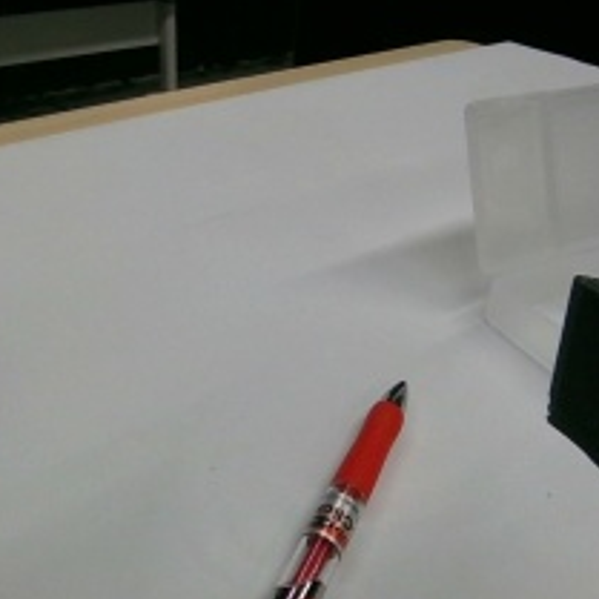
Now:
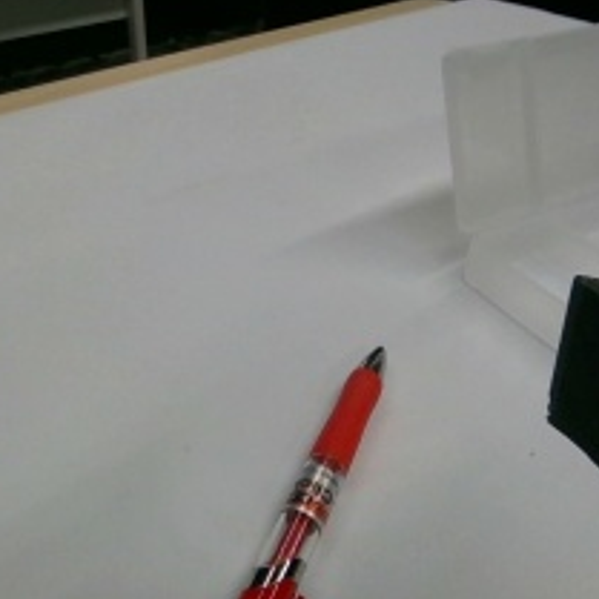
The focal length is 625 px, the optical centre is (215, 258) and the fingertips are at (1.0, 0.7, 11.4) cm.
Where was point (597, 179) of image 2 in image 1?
out of view
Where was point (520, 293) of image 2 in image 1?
[542, 336]
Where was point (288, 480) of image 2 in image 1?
[310, 505]
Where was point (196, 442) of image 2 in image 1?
[220, 463]
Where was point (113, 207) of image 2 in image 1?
[140, 232]
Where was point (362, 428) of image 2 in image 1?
[383, 459]
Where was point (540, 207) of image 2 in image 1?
[560, 253]
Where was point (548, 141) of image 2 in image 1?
[569, 189]
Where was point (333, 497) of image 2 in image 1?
[354, 523]
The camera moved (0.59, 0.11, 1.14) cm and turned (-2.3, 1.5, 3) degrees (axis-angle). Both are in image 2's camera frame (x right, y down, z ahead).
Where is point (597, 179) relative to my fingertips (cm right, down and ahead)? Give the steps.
Same point in image 1: out of view, so can't triangulate
Depth by eye ≈ 28.3 cm
Right of the camera ≈ 17.5 cm
Down from the camera ≈ -3.6 cm
From the fingertips = (right, down, depth) − fingertips = (17.5, -3.6, 28.3) − (1.0, 0.7, 11.4) = (16.5, -4.3, 16.9) cm
Between the fingers? no
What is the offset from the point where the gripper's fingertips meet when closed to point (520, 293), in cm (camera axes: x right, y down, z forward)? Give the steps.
Same point in image 1: (542, 336)
Lens distortion: small
Without the rotation = (542, 336) rotated by (2.3, -1.5, -3) degrees = (523, 293)
Parallax in x = 523 − 520 = 3 px, too small to triangulate
Depth by eye ≈ 23.7 cm
Right of the camera = (x − centre x) × depth / focal length = (520 − 215) × 23.7 / 625 = 11.6 cm
Down from the camera = (y − centre y) × depth / focal length = (293 − 258) × 23.7 / 625 = 1.3 cm
From the fingertips = (right, down, depth) − fingertips = (11.6, 1.3, 23.7) − (1.0, 0.7, 11.4) = (10.6, 0.6, 12.3) cm
Between the fingers? no
